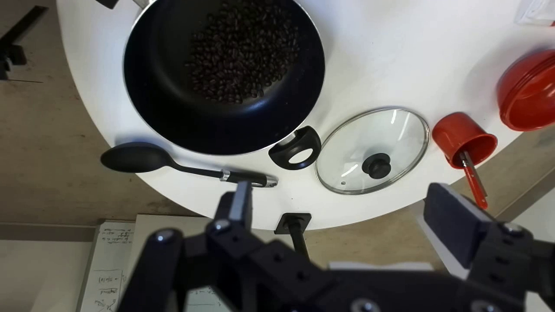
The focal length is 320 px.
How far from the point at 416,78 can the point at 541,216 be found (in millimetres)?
2671

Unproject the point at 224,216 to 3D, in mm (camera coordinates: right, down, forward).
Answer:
(-21, 24, 127)

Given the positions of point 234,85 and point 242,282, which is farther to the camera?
point 234,85

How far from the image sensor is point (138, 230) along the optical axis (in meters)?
1.848

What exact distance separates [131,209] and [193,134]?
1.615m

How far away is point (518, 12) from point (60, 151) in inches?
68.20

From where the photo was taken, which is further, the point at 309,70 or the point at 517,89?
the point at 517,89

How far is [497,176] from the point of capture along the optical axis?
233.4 centimetres

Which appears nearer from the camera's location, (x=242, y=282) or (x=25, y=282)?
(x=242, y=282)

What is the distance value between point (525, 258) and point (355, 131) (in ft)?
1.854

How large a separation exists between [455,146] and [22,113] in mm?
1595

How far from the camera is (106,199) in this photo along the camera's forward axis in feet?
5.876

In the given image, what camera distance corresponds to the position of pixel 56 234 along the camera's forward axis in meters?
1.850

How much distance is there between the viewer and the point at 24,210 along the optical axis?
1.739 metres

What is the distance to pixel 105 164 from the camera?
0.546 meters

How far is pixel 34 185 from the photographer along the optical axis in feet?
5.331

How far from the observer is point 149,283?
8.6 cm

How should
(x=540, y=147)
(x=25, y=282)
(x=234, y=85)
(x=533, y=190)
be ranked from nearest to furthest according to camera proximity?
(x=234, y=85) → (x=25, y=282) → (x=540, y=147) → (x=533, y=190)

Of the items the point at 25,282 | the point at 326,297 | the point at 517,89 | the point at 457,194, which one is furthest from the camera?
the point at 25,282

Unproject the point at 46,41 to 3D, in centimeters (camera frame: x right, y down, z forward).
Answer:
(-84.4, -42.0, 116.2)

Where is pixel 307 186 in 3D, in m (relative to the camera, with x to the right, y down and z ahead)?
(0.070, 0.072, 0.752)

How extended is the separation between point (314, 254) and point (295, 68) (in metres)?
2.176

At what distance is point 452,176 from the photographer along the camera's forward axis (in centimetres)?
82.7
